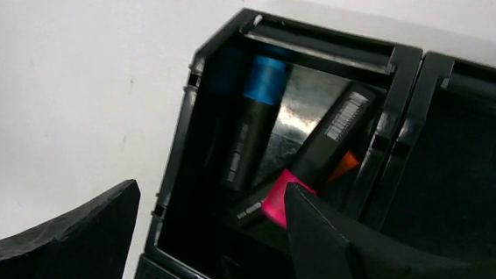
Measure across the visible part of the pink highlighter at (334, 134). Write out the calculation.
Physical span ≈ 10.6 cm
Endpoints: (273, 220), (368, 88)
Apparent span = √((368 − 273)² + (220 − 88)²) = 163 px
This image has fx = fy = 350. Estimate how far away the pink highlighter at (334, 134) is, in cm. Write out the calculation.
Distance = focal length × physical span ÷ apparent span = 350 × 10.6 ÷ 163 = 22.8 cm
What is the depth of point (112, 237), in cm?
11.8
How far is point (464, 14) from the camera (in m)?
0.21
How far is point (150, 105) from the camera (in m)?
0.32
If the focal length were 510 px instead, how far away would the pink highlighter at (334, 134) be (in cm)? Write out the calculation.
Distance = focal length × physical span ÷ apparent span = 510 × 10.6 ÷ 163 = 33.2 cm
